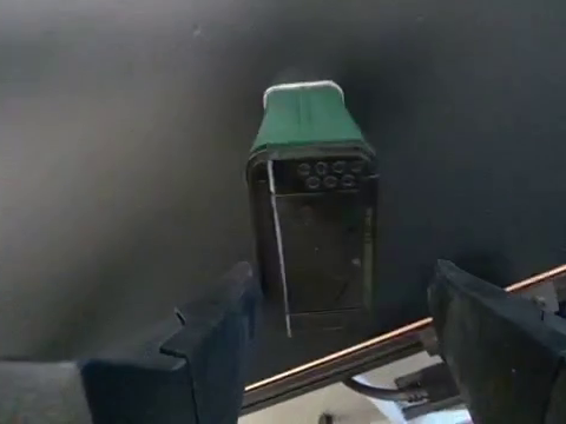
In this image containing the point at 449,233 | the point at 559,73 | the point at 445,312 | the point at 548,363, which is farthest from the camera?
the point at 449,233

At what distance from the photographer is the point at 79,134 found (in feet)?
0.560

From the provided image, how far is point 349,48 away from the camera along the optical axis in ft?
0.484

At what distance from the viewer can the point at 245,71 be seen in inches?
6.06

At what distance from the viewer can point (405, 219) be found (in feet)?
0.609

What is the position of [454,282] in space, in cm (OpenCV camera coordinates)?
(4.1, 1.7, 8.7)

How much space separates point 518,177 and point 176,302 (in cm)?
18.9

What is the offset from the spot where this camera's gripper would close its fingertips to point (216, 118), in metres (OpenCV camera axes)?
(-0.045, -0.060, 0.056)

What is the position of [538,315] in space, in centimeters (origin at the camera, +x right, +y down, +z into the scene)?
(4.8, 1.9, 6.8)

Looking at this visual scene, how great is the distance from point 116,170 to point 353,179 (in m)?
0.129

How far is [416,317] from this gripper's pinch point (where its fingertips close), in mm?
133

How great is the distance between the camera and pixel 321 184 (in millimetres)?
90

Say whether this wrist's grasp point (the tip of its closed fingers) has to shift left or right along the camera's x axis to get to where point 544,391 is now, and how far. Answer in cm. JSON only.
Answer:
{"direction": "right", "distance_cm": 2.5}

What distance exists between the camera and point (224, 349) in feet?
0.240

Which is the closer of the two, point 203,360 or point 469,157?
point 203,360

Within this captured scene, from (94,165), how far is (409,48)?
0.474 ft

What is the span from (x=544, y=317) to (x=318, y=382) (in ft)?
0.678

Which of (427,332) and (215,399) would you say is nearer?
(215,399)

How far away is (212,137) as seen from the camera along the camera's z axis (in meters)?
0.169

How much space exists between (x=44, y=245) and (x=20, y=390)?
192 millimetres

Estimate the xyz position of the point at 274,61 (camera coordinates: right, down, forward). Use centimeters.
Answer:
(-0.3, -5.9, 15.2)

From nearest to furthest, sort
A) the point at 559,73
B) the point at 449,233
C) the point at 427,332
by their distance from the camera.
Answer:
the point at 559,73 → the point at 449,233 → the point at 427,332

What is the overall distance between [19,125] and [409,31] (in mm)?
166

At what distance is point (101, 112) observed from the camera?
0.542 feet

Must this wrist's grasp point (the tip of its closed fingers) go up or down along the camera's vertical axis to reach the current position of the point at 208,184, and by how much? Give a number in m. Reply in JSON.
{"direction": "up", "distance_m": 0.033}

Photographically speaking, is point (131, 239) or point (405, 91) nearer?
point (405, 91)

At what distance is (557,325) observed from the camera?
0.212ft
